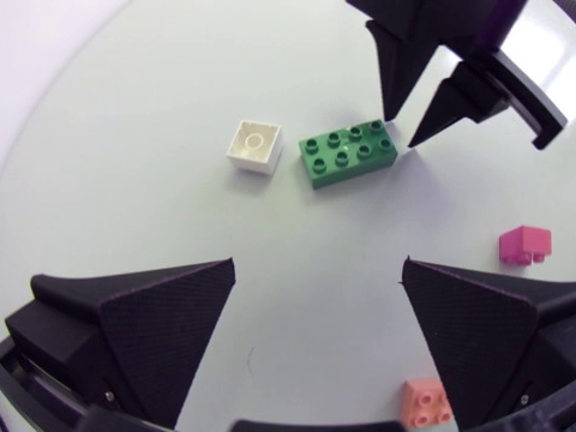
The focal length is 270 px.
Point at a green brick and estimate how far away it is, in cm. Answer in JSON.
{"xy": [351, 153], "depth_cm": 18.2}
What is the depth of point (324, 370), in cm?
15.0
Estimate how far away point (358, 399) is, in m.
0.141
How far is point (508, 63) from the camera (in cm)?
10.9
